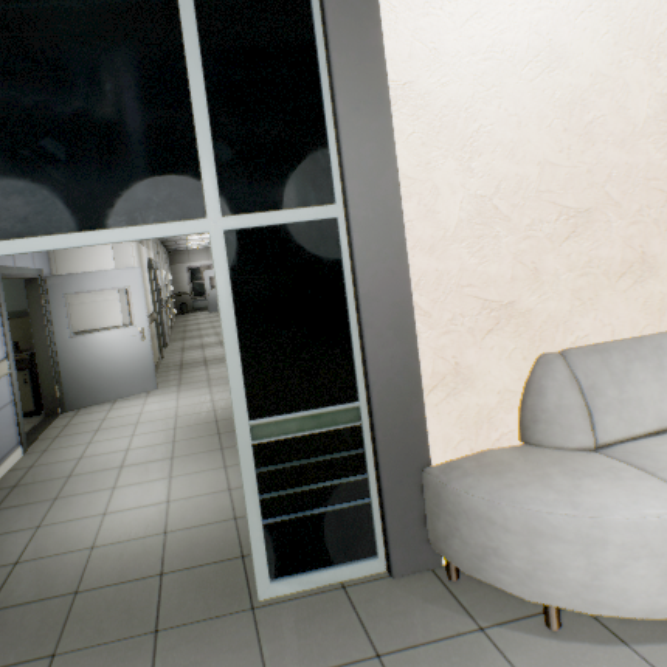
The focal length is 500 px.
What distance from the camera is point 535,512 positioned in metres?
2.35

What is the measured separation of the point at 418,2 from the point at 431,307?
164cm

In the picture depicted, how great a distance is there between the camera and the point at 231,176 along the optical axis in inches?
98.2

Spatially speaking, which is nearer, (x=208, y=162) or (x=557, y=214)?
(x=208, y=162)

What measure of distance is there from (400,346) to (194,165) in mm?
1454

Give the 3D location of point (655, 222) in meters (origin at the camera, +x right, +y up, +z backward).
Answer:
(1.88, 0.68, -3.17)

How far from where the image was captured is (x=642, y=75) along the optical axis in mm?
3040

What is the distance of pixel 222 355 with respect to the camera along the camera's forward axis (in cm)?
1072

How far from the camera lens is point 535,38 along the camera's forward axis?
9.26ft

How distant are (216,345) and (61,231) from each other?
34.0 ft

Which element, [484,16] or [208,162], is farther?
[484,16]

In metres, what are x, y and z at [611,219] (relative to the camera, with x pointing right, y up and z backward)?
(1.59, 0.68, -3.08)

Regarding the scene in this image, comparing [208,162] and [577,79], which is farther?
[577,79]

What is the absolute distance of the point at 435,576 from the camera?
2.89m

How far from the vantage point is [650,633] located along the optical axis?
7.99 ft

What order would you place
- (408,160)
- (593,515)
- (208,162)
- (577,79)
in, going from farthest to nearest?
(577,79) > (408,160) > (208,162) > (593,515)

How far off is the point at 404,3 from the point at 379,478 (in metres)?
2.55

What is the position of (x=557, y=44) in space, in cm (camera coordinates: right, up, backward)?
(124, 164, -286)

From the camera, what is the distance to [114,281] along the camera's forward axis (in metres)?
7.38

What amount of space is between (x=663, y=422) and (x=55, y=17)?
3744 mm

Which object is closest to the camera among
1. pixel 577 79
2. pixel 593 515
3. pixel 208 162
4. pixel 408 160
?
pixel 593 515

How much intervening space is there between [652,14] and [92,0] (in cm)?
314

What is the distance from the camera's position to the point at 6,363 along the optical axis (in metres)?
5.12
